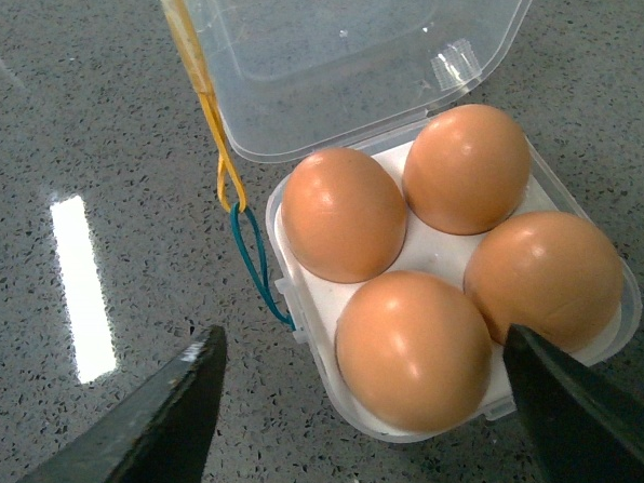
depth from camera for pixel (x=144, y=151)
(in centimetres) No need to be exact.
The camera is 22 centimeters from pixel (x=144, y=151).
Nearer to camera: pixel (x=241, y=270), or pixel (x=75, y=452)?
Pixel (x=75, y=452).
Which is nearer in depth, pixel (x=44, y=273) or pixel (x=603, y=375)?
Going with pixel (x=603, y=375).
